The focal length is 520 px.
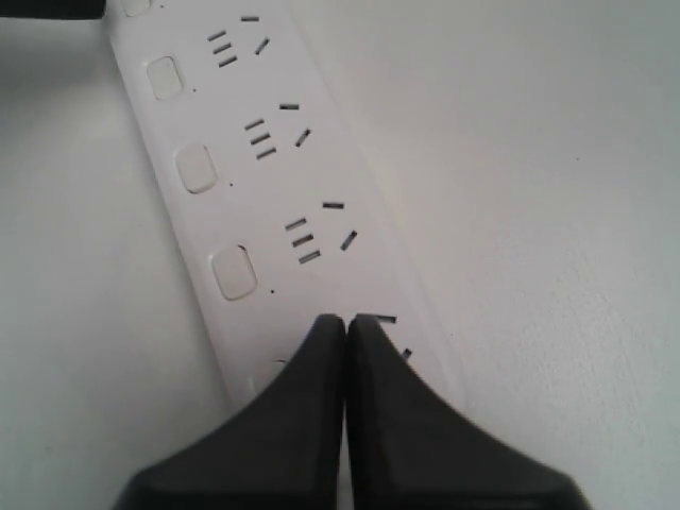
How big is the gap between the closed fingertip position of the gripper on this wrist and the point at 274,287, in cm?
6.2

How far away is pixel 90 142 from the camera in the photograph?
0.234 metres

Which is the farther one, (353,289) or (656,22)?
(656,22)

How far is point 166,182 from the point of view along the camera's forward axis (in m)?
0.194

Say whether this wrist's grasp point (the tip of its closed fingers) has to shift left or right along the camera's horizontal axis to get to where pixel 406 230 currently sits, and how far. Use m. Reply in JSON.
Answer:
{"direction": "right", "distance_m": 0.024}

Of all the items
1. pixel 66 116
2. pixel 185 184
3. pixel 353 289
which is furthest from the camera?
pixel 66 116

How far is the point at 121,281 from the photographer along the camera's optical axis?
0.700ft

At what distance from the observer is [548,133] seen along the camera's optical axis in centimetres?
20.3

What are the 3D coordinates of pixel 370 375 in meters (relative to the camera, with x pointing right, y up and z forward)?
(0.005, -0.024, 0.088)

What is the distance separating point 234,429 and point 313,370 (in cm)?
2.2

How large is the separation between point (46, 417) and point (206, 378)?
65mm

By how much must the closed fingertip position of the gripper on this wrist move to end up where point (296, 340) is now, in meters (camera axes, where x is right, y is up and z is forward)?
(-0.015, -0.001, 0.049)

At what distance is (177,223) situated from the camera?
0.188 metres

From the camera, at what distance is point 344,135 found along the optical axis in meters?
0.187

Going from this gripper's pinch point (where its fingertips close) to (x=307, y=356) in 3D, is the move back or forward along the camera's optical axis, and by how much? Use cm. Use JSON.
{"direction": "back", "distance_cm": 2.6}

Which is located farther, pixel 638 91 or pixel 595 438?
pixel 638 91

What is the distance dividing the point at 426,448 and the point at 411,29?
0.197 m

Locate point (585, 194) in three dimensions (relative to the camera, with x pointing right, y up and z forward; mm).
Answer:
(91, 14, 195)

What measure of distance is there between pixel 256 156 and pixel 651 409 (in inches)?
6.24

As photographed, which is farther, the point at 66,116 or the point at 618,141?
the point at 66,116

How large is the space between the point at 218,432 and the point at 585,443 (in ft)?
0.488

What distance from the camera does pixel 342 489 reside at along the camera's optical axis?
0.512 ft

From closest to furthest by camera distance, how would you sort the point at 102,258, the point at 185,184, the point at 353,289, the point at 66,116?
the point at 353,289 → the point at 185,184 → the point at 102,258 → the point at 66,116

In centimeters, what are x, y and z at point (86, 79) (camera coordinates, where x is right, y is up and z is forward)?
(-11.7, 7.1, 24.4)

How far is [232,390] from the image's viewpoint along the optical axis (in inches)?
6.63

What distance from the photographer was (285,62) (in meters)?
0.199
